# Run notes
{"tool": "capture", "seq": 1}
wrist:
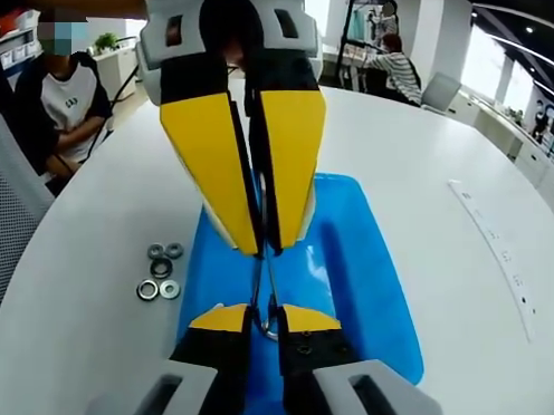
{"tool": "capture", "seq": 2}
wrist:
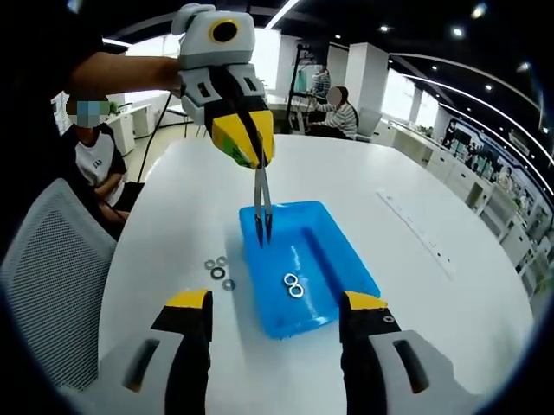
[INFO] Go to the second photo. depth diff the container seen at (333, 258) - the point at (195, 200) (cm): -9.3
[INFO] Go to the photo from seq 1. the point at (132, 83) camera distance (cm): 265.9
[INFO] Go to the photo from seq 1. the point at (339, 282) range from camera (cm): 17.5
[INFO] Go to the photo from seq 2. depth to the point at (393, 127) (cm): 236.0
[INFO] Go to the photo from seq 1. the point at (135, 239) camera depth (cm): 18.5
